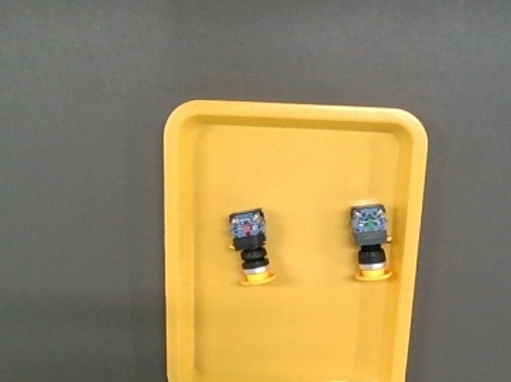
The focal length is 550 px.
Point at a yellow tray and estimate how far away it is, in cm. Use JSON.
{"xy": [314, 340], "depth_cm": 62.5}
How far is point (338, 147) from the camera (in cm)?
57.2
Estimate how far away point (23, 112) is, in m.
0.578
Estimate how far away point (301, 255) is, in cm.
60.2
